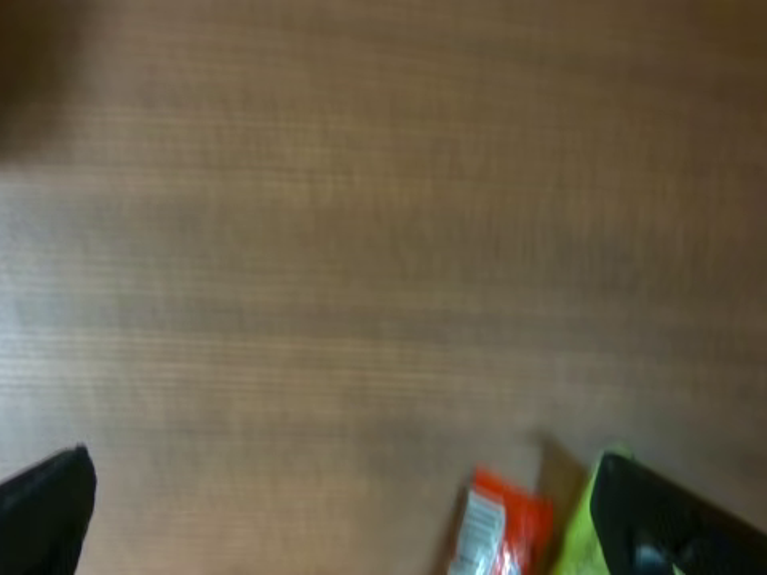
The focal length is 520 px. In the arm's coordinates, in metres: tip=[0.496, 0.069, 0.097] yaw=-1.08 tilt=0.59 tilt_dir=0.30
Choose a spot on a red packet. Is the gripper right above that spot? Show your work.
Red packet: pixel (505, 518)
Going straight down, the gripper lands at: (309, 416)
Offset right in the image ≈ 0.075 m
Offset up in the image ≈ -0.038 m
Image right, in the arm's axes = (cos(yaw), sin(yaw)) = (cos(-1.08), sin(-1.08)) = (0.471, -0.882)
Image up, in the arm's axes = (-sin(yaw), cos(yaw)) = (0.882, 0.471)
Move = offset right · image right + offset up · image up = 0.075 · (0.471, -0.882) + (-0.038) · (0.882, 0.471) = (0.002, -0.084) m
Goal = tip + move = (0.496, 0.069) + (0.002, -0.084) = (0.498, -0.015) m
Length of the move = √(0.002² + (-0.084)²) = 0.084 m
Lined up (within 0.02 m)? 0.084 ≥ 0.02, so no
